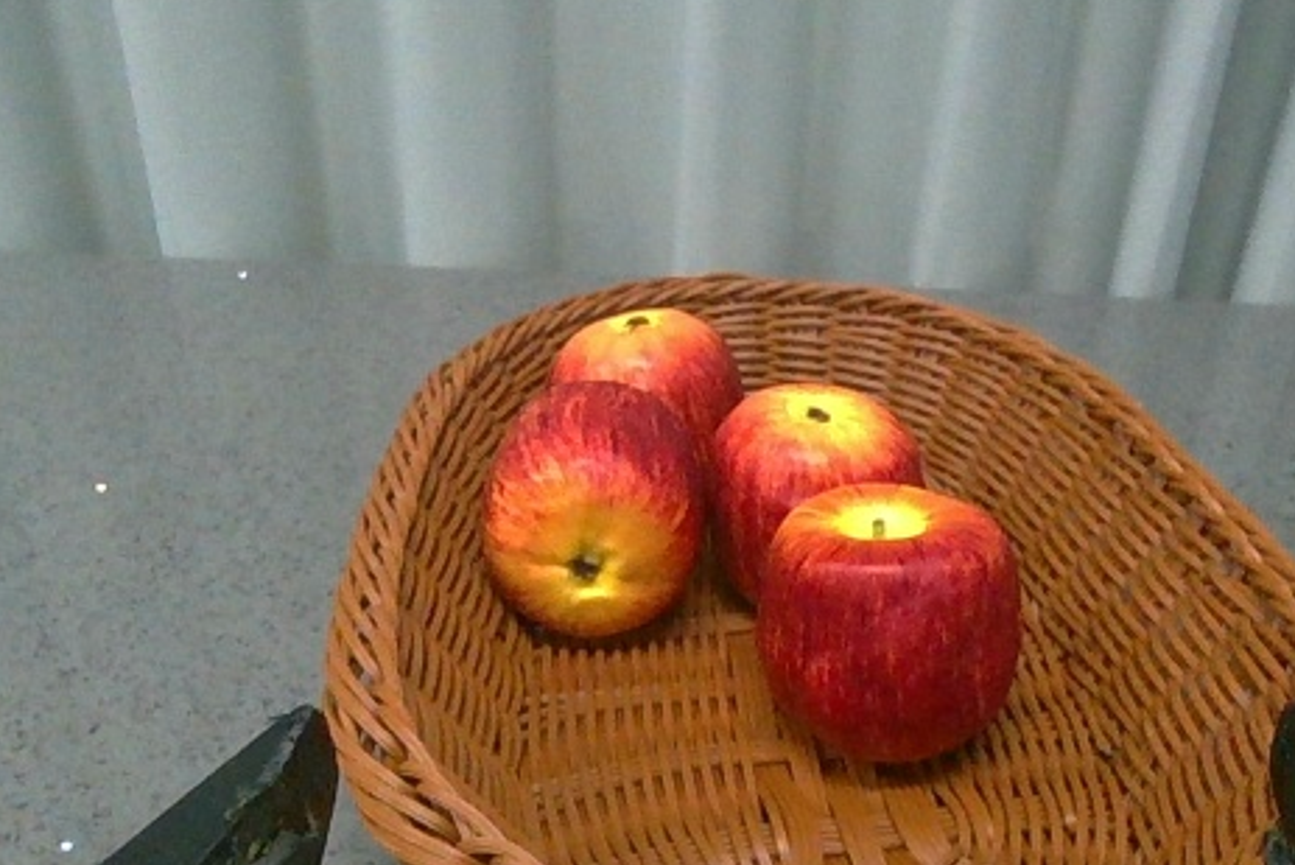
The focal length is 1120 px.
To find the red-and-yellow apple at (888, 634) in a copy of this photo rotated 180 degrees, should you look on the left or right? Left
If the image centre were the origin and the x-axis pointed left, would the red-and-yellow apple's x value be negative or positive? Negative
